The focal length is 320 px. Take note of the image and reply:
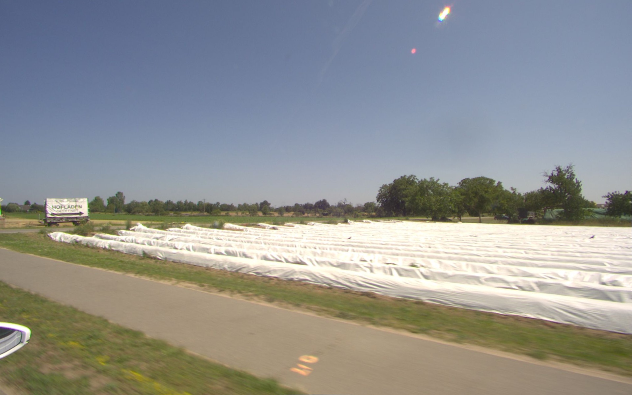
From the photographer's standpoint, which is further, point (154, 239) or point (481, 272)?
point (154, 239)

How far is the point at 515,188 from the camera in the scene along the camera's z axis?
57.2 metres

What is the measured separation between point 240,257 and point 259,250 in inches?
67.5

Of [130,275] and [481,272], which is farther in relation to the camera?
[481,272]

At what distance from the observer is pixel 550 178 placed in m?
54.8

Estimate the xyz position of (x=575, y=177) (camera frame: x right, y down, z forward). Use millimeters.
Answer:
(41258, -4051, 51482)

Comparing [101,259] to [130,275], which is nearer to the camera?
[130,275]

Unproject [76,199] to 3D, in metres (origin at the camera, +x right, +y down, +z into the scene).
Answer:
(-25.73, -0.35, 34.65)

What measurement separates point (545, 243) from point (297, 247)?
16.7m

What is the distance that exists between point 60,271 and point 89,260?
2.17 meters

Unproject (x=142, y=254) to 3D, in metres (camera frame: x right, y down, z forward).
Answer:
(-7.97, 2.24, 14.80)

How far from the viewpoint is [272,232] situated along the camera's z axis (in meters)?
27.0

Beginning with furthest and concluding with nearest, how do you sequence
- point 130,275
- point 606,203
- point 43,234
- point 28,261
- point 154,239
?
1. point 606,203
2. point 43,234
3. point 154,239
4. point 28,261
5. point 130,275

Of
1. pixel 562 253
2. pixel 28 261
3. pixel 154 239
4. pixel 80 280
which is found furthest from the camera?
pixel 154 239

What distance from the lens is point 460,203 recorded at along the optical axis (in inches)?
2341

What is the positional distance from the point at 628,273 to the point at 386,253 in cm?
821

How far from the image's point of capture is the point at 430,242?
19.9 m

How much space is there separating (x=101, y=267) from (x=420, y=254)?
39.4ft

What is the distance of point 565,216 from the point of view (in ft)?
172

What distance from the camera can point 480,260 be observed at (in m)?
12.8

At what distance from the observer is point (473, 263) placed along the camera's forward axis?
37.5 feet

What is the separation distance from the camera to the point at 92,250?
51.6 ft

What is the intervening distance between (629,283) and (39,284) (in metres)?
15.1
